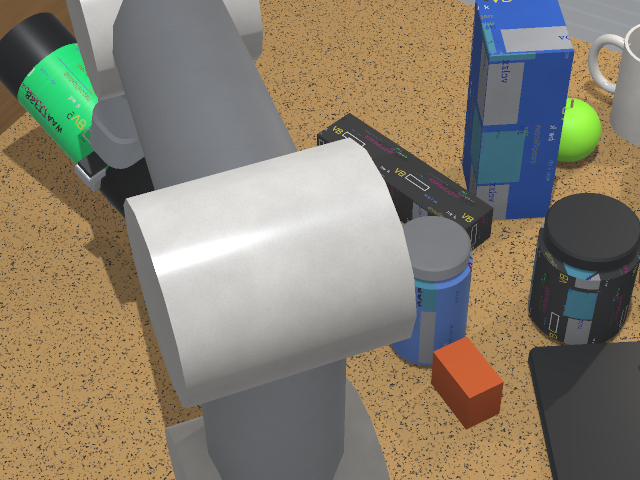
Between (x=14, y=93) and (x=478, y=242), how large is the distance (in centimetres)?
43.4

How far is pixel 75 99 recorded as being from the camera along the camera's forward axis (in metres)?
1.064

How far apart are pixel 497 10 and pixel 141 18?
375mm

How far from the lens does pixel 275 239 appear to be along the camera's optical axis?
1.883ft

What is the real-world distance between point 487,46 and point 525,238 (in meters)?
0.202

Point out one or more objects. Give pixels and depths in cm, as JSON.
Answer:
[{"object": "jar", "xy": [584, 268], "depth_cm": 97.3}, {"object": "mug", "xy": [626, 84], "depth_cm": 117.9}]

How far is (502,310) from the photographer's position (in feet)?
3.519

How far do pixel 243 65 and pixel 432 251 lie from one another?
0.284m

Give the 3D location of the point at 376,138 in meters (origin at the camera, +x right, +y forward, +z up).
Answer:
(0.053, 1.169, 0.096)

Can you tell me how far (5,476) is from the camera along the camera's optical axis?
0.969 metres

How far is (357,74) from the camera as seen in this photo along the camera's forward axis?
1.296 metres

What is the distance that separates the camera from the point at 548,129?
106.7 cm

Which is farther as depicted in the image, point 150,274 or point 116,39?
point 116,39

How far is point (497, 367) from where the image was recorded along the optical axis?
1.031 meters

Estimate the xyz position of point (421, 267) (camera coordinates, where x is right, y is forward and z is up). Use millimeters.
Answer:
(78, 946, -21)

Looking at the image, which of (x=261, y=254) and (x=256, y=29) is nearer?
(x=261, y=254)

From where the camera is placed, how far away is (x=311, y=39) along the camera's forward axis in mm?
1339
